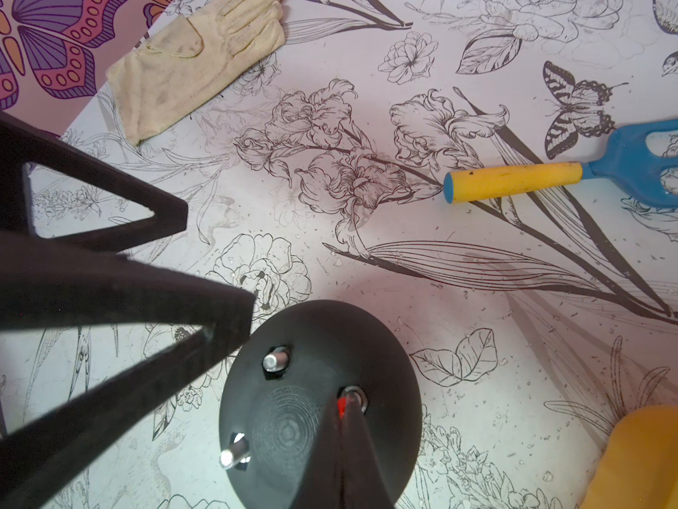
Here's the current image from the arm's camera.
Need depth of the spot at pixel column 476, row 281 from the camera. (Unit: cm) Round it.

The distance from the camera to the spot at pixel column 476, row 281 is 24 centimeters.

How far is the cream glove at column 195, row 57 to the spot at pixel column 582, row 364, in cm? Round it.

The estimated distance from the spot at pixel column 582, row 364 to the cream glove at column 195, row 57 is 49 centimeters.

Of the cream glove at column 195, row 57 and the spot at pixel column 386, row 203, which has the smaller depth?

Looking at the cream glove at column 195, row 57 and the spot at pixel column 386, row 203, the camera sits closer to the spot at pixel column 386, row 203.

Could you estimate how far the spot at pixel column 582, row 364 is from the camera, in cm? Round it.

The estimated depth of the spot at pixel column 582, row 364 from the camera is 21 centimeters.

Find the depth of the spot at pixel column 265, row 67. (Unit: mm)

The range from the camera to the spot at pixel column 265, row 67 is 336 millimeters.

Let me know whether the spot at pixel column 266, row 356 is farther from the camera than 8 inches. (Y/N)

N

